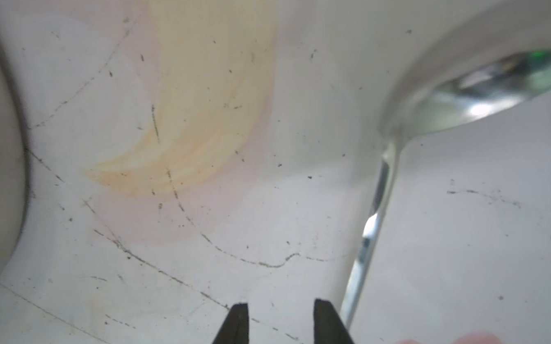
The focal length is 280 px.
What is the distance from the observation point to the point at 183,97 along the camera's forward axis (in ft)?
0.46

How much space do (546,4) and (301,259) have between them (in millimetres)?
145

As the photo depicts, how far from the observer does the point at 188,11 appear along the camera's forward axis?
0.13 meters

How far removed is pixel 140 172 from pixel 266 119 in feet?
0.25

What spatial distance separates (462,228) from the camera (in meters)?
0.13

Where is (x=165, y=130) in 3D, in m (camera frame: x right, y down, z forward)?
(-0.058, -0.021, 0.145)

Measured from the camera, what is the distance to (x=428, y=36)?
11.3cm

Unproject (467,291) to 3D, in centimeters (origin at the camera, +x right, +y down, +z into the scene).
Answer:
(9.4, 5.4, 13.6)

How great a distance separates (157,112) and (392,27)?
0.389ft

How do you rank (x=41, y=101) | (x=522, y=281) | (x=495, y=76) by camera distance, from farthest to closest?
(x=41, y=101)
(x=522, y=281)
(x=495, y=76)

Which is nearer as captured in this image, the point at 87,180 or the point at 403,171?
the point at 403,171

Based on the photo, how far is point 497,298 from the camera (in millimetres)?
134

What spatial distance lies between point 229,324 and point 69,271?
152mm

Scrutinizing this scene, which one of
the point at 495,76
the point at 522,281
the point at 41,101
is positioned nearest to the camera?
the point at 495,76

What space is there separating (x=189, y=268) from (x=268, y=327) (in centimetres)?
5.5

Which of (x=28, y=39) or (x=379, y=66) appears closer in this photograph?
(x=379, y=66)

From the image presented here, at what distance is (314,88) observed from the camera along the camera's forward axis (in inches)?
4.98

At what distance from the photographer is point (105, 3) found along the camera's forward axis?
135 mm

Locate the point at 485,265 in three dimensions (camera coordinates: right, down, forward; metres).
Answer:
(0.100, 0.041, 0.132)

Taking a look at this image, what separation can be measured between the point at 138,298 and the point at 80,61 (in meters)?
0.13

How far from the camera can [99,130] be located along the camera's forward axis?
15.2cm

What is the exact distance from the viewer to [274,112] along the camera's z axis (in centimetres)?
13.2

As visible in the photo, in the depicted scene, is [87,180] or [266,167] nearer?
[266,167]
